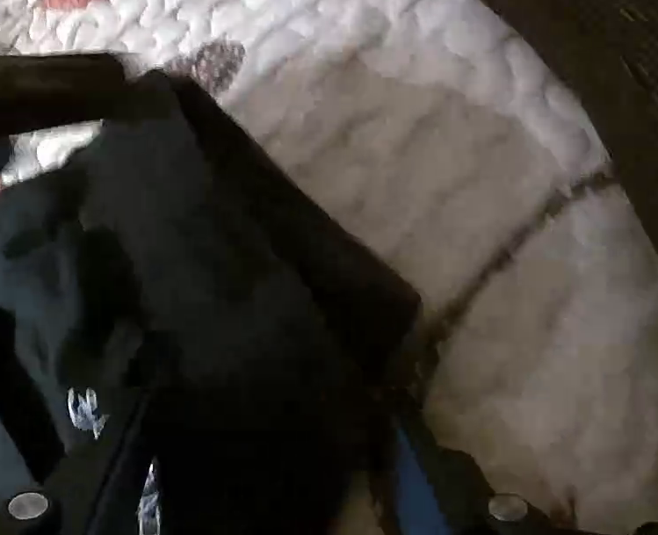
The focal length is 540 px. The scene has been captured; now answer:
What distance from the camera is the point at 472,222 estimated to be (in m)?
0.13

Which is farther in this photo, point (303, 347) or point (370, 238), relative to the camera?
point (370, 238)

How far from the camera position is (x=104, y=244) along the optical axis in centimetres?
13.5

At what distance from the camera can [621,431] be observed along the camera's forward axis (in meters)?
0.10

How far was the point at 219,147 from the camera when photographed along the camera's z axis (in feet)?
0.47

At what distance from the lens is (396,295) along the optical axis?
4.92 inches

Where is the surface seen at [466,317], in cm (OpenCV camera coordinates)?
(3.2, 1.2, 12.4)

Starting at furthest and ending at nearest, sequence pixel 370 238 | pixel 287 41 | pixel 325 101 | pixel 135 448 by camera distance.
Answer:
pixel 287 41, pixel 325 101, pixel 370 238, pixel 135 448

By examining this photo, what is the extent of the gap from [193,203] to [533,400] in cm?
9.2

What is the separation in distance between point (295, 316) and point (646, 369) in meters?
0.08

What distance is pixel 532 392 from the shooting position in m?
0.11

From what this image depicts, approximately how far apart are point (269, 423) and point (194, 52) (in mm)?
165

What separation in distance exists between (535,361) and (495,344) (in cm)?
1.0

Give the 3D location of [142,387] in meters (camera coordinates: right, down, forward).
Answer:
(-0.040, 0.026, 0.109)

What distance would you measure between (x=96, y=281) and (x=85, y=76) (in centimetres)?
5.5

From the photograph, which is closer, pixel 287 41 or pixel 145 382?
pixel 145 382

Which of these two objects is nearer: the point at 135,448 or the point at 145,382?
the point at 135,448

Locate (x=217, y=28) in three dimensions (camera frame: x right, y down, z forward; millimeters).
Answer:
(-46, -103, 213)

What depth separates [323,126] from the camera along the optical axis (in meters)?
0.17

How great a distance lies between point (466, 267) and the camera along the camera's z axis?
0.422 ft

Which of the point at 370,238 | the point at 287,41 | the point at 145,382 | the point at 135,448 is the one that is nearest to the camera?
the point at 135,448

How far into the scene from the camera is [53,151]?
9.00 inches
